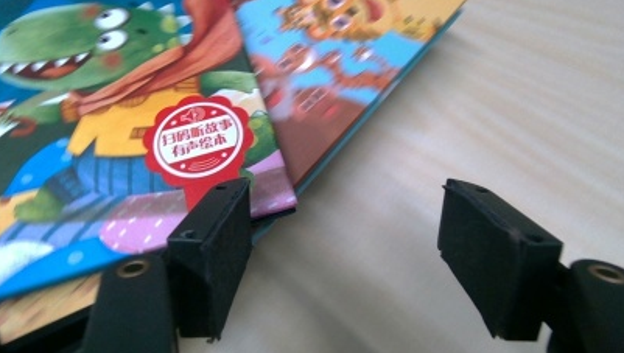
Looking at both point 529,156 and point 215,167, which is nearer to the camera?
point 215,167

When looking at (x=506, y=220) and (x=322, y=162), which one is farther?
(x=322, y=162)

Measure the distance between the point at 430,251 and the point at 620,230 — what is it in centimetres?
8.1

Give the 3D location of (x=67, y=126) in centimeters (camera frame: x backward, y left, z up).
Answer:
(-12.2, 8.9, 1.8)

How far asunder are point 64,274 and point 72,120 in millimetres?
60

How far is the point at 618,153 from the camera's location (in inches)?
6.18

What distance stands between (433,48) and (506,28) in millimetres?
48

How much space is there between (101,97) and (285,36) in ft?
0.26

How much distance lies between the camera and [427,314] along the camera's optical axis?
0.13 m

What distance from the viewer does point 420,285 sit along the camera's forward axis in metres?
0.13

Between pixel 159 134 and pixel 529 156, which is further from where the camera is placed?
pixel 529 156

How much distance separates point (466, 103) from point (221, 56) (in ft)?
0.40

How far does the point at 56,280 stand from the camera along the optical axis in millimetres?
94

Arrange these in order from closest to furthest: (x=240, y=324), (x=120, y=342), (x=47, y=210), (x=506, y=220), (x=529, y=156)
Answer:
(x=120, y=342) → (x=506, y=220) → (x=47, y=210) → (x=240, y=324) → (x=529, y=156)

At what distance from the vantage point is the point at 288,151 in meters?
0.12

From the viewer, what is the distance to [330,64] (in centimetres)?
14.2

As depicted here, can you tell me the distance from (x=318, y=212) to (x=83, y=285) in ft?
0.28

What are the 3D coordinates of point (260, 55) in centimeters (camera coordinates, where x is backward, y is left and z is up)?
(-14.4, 2.2, 5.2)

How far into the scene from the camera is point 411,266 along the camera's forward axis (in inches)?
5.32

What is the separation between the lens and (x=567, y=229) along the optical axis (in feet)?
0.46

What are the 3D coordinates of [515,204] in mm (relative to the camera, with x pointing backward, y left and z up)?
(-146, -89, -12)

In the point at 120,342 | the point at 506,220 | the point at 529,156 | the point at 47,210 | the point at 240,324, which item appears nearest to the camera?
the point at 120,342

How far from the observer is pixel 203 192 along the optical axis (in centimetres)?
10.1
